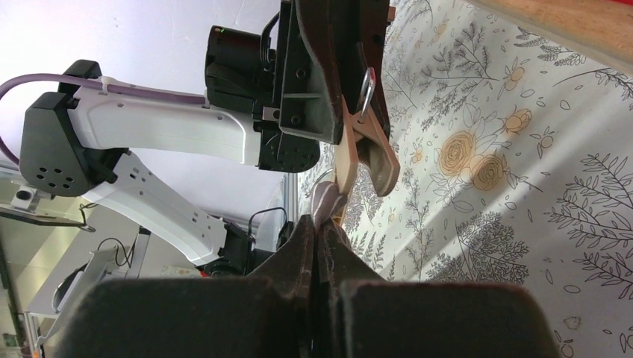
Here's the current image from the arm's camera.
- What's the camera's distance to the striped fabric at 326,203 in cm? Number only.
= 13.6
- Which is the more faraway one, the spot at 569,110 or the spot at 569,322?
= spot at 569,110
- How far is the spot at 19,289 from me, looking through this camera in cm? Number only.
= 321.9
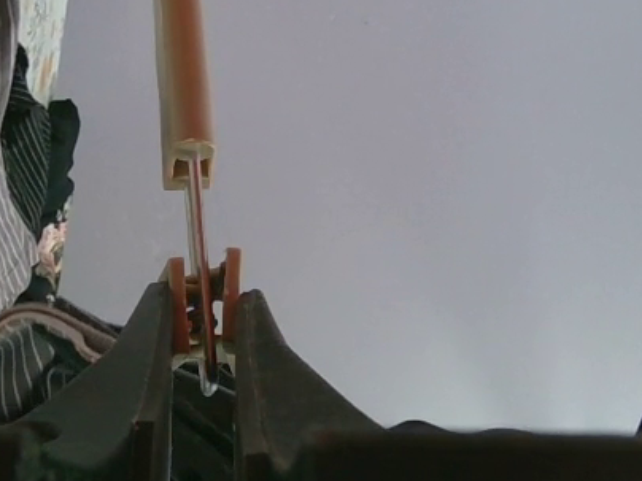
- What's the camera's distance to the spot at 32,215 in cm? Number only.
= 47.4
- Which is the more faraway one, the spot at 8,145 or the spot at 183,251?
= spot at 183,251
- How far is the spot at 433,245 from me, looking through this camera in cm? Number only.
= 99.9
